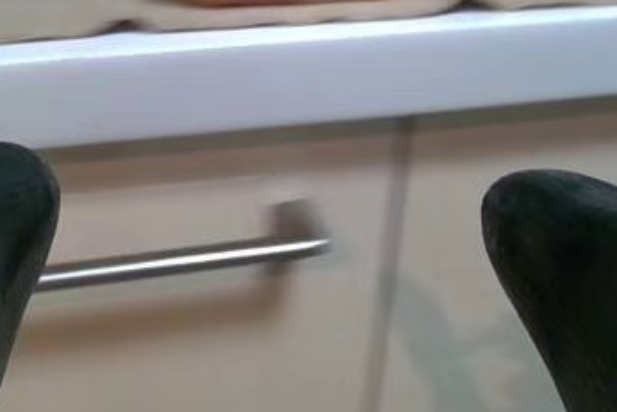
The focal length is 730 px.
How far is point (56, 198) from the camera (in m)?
0.105
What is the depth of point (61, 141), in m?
0.270
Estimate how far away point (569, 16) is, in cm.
29.3
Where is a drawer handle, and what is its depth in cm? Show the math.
Position in the image: (300, 236)
Edge pixels: (73, 288), (319, 224)
Apparent size = sqrt((319 - 73)^2 + (288 - 224)^2) = 254 px
Actual size: about 11.1 cm
Distance from the camera = focal length * actual size / apparent size = 730 * 11.1 / 254 = 31.9 cm
